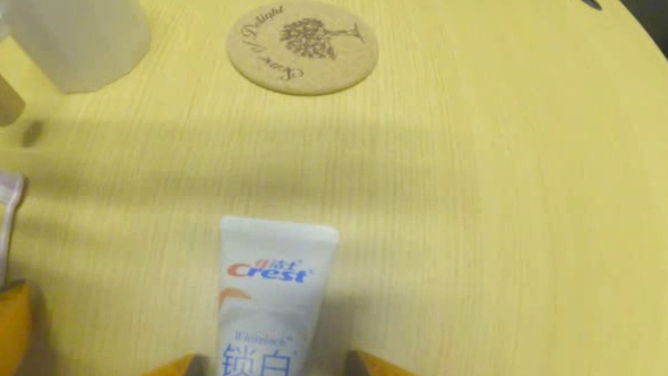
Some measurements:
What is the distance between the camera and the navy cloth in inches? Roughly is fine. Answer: no navy cloth in this image
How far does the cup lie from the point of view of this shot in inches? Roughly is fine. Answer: around 5 inches
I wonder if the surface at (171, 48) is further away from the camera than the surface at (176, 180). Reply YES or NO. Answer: YES
